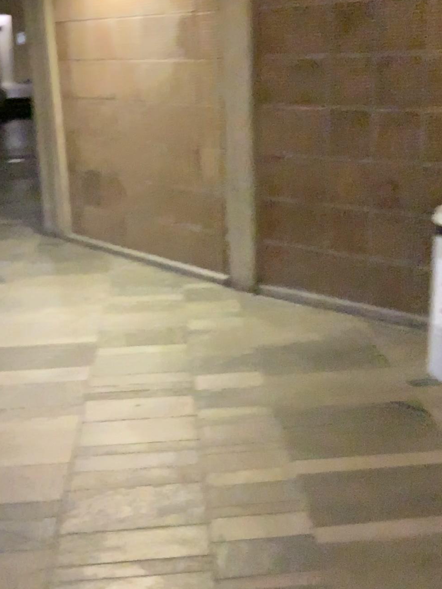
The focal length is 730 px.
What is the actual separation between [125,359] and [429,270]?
1.49 metres

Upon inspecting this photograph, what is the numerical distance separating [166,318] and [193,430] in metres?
1.24

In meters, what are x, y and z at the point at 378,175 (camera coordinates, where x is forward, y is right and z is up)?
(3.55, 0.78, 0.59)

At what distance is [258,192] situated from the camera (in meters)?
4.00

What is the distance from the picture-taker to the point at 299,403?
3.01m

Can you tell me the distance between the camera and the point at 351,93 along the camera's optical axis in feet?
11.5

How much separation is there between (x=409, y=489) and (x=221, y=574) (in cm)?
72

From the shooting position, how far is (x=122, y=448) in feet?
8.89

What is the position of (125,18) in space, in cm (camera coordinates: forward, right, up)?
(436, -58, 169)

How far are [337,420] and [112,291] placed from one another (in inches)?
78.1

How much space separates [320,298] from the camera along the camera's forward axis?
13.0ft

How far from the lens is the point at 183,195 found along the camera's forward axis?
14.4ft

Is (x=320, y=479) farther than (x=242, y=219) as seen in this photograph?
No

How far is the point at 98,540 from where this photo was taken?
2.20 meters

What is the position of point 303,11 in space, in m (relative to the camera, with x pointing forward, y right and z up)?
(3.56, 0.41, 1.42)

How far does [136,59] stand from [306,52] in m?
1.25

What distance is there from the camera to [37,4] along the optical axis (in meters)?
4.88

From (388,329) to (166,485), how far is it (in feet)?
5.54

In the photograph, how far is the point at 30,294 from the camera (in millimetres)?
4402
